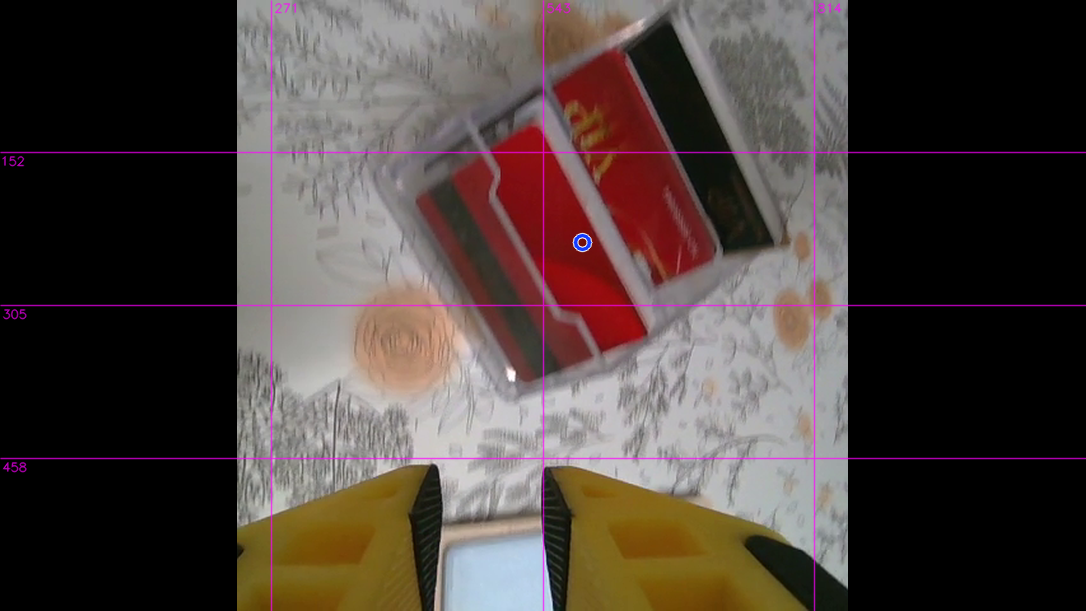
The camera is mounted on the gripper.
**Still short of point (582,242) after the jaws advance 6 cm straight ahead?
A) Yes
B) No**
A) Yes

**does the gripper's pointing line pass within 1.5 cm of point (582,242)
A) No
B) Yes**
A) No

